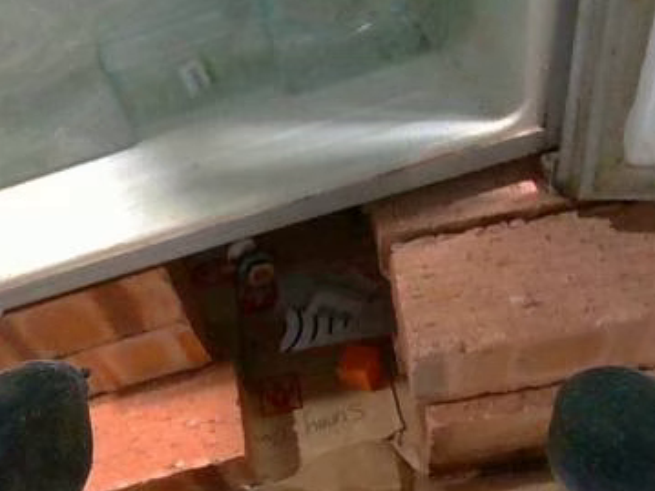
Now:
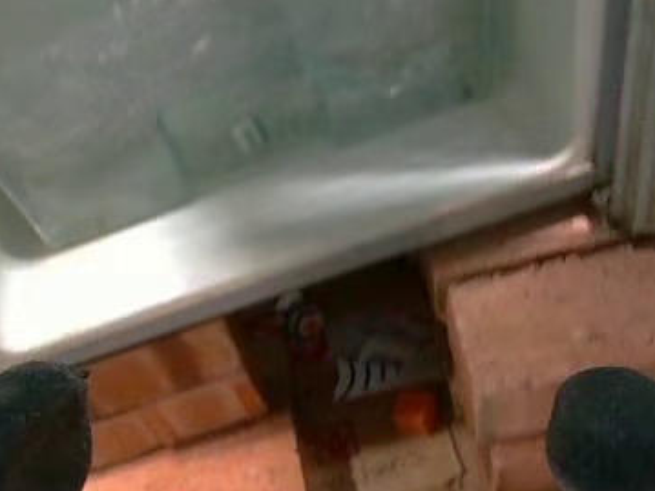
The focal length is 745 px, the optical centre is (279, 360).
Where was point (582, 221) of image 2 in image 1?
[529, 185]
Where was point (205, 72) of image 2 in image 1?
[149, 6]
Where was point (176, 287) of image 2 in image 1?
[117, 233]
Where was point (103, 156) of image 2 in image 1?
[40, 90]
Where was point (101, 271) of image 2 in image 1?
[38, 212]
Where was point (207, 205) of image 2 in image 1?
[151, 148]
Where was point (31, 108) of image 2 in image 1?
out of view
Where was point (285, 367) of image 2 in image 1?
[232, 316]
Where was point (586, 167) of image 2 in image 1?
[535, 129]
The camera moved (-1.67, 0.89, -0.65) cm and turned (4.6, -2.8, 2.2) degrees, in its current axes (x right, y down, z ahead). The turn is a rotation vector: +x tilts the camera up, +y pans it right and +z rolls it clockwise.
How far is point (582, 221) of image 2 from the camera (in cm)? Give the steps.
Same point in image 1: (529, 185)
Lens distortion: small
Corrected for the turn = (529, 185) rotated by (-4.6, 2.8, -2.2) degrees = (560, 234)
Shift in x = 560 − 582 = -22 px
Pixels from centre = 560 − 279 = 281 px
Depth = (focal length × move right − pixels from centre × move ahead) / shift = (745 × (-1.67) − 281 × (-0.65)) / (-22) = (-1244.15 − (-182.65)) / (-22) = -1061.5 / (-22) = 48.2 cm
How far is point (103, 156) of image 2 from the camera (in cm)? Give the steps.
Same point in image 1: (40, 90)
Lens distortion: small
Corrected for the turn = (40, 90) rotated by (-4.6, 2.8, -2.2) degrees = (76, 167)
Shift in x = 76 − 103 = -27 px
Pixels from centre = 76 − 279 = -203 px
Depth = (focal length × move right − pixels from centre × move ahead) / shift = (745 × (-1.67) − (-203) × (-0.65)) / (-27) = (-1244.15 − 131.95) / (-27) = -1376.1 / (-27) = 51.0 cm
